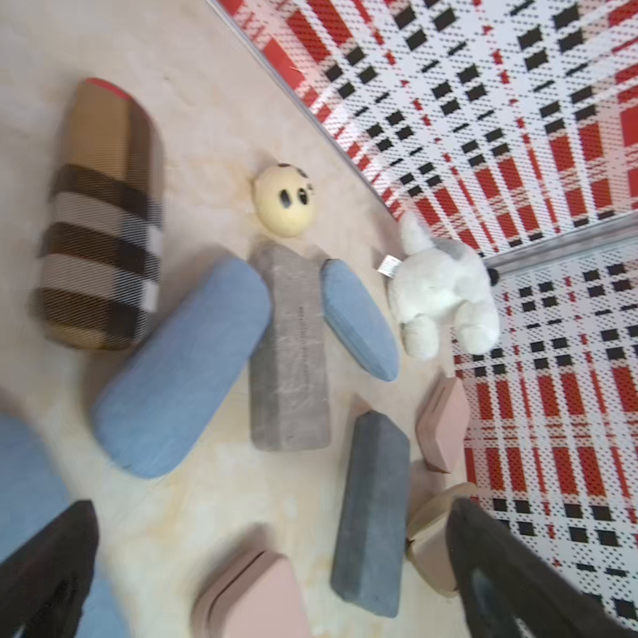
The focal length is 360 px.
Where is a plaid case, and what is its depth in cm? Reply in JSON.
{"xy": [96, 295], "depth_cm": 18.2}
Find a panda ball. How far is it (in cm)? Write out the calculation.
Position in the image: (284, 191)
Endpoints: (253, 200), (313, 200)
Span in the image = 313 − 253 = 60 px
Actual span ≈ 5.7 cm
Depth = focal length × actual span / span in the image = 360 × 5.7 / 60 = 34.2 cm
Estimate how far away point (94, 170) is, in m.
0.195
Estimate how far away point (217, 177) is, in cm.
32.4
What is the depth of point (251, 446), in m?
0.283
